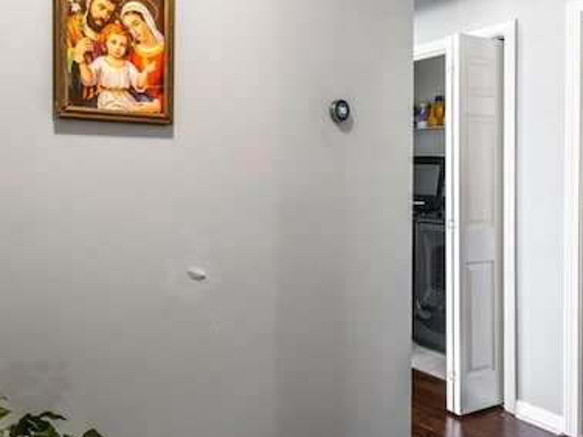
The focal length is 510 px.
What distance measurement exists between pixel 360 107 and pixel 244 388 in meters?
1.13

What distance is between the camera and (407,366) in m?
2.31

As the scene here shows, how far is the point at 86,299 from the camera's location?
4.53ft

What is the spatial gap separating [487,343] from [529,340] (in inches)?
8.2

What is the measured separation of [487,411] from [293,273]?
187 centimetres

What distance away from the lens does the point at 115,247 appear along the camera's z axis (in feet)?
4.66

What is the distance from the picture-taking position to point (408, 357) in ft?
7.58

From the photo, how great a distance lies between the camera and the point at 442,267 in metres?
3.70

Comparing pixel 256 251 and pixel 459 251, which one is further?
pixel 459 251

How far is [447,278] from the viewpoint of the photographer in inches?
120

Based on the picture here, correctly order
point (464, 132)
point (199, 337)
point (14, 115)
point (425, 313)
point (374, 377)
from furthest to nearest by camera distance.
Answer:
point (425, 313), point (464, 132), point (374, 377), point (199, 337), point (14, 115)

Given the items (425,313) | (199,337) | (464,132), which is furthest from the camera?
(425,313)

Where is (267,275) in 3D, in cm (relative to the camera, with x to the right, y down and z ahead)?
(-9, 19, 178)

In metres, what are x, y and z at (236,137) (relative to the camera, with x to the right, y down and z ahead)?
(-0.19, -0.27, 1.66)

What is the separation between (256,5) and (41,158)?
882 mm

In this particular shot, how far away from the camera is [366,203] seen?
6.86ft

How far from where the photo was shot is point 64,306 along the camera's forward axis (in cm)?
134

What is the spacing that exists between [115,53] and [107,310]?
0.73m

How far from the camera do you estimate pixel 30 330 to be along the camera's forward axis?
129cm

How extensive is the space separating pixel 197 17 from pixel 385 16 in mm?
897

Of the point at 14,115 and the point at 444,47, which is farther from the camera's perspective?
the point at 444,47

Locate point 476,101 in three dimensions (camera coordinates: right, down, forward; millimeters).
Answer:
(1017, -664, 2969)

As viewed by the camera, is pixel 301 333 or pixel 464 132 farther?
pixel 464 132
